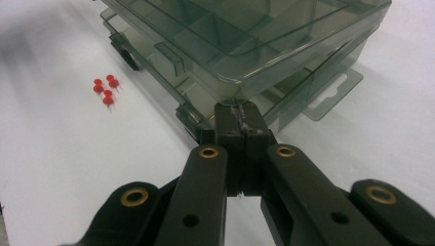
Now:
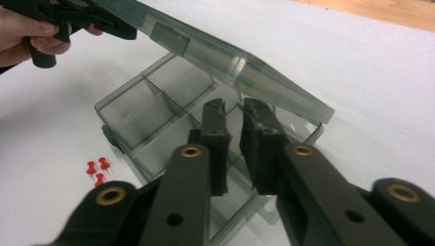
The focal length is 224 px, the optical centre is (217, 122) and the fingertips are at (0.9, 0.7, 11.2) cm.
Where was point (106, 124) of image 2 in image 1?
[115, 32]
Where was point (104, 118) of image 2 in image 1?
[111, 24]
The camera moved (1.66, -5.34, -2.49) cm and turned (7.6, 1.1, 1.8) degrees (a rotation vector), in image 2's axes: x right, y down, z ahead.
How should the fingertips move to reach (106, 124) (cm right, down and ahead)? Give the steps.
Match in image 1: (115, 32)
Lens distortion: small
Without the rotation = (115, 32) rotated by (-7.6, -1.1, -1.8) degrees = (112, 67)
Shift in y = 67 - 124 = -57 px
Pixels from centre = 67 - 122 = -55 px
Depth = (focal length * move down - pixels from centre * move ahead) / shift = (224 * (-5.34) - (-55) * (-2.49)) / (-57) = (-1196.16 - 136.95) / (-57) = -1333.11 / (-57) = 23.4 cm
Right of the camera = (x - centre x) * depth / focal length = (106 - 217) * 23.4 / 224 = -11.6 cm
Down from the camera = (y - centre y) * depth / focal length = (124 - 122) * 23.4 / 224 = 0.2 cm
From the fingertips = (right, down, depth) - fingertips = (-11.6, 0.2, 23.4) - (0.9, 0.7, 11.2) = (-12.5, -0.5, 12.2) cm
Between the fingers? no
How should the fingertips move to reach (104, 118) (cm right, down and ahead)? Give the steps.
Match in image 1: (111, 24)
Lens distortion: small
Without the rotation = (111, 24) rotated by (-7.6, -1.1, -1.8) degrees = (108, 60)
Shift in y = 60 - 118 = -58 px
Pixels from centre = 60 - 122 = -62 px
Depth = (focal length * move down - pixels from centre * move ahead) / shift = (224 * (-5.34) - (-62) * (-2.49)) / (-58) = (-1196.16 - 154.38) / (-58) = -1350.54 / (-58) = 23.3 cm
Right of the camera: about -11.9 cm
Down from the camera: about -0.5 cm
From the fingertips = (right, down, depth) - fingertips = (-11.9, -0.5, 23.3) - (0.9, 0.7, 11.2) = (-12.8, -1.2, 12.1) cm
Between the fingers? no
